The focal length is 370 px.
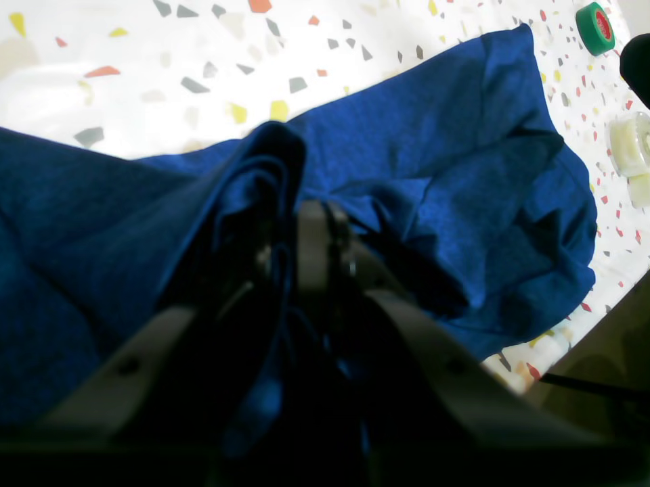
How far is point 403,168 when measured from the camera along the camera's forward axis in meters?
0.22

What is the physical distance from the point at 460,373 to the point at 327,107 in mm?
175

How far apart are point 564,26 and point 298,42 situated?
1.119 feet

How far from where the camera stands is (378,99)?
228 mm

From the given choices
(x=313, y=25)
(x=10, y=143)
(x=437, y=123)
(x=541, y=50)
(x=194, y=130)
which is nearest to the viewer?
(x=10, y=143)

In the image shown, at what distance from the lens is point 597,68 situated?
0.42m

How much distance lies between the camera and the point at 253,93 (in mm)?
181

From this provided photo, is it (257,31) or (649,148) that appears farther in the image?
(649,148)

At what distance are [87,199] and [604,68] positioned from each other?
0.53m

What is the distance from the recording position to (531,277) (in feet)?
0.81

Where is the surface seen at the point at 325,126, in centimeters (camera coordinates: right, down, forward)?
(0.0, -6.4, 20.3)

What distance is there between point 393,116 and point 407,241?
0.09m

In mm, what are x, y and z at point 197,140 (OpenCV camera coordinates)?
(-58, -47, 162)

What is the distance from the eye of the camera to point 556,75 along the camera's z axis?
1.212 ft

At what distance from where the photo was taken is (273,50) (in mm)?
191

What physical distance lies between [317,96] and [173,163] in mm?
92

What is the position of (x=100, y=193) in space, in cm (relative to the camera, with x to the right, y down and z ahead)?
(-8.0, -1.8, 12.5)

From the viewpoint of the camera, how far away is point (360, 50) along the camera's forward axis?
22.7 centimetres

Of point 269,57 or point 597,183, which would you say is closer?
point 269,57

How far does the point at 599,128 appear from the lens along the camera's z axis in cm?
40.2

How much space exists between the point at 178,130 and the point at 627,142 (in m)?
0.45

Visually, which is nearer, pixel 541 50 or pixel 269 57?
pixel 269 57

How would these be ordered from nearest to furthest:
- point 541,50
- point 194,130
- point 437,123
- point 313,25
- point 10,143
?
point 10,143 → point 194,130 → point 313,25 → point 437,123 → point 541,50
